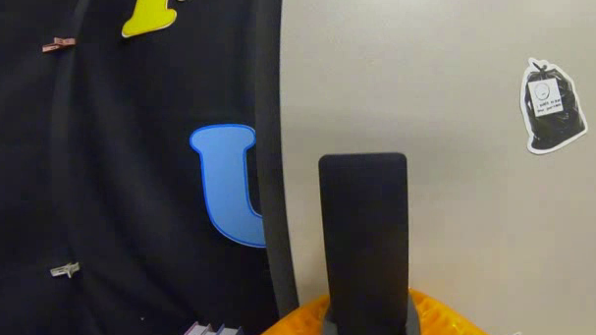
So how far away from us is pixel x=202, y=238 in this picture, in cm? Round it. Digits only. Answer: 66
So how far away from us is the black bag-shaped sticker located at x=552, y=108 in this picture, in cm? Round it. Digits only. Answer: 12
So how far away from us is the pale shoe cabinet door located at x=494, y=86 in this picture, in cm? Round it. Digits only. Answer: 13
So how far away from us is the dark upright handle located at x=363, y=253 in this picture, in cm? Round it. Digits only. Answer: 11
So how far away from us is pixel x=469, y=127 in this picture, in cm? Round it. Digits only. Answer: 13
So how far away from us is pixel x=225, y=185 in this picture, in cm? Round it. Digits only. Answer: 62
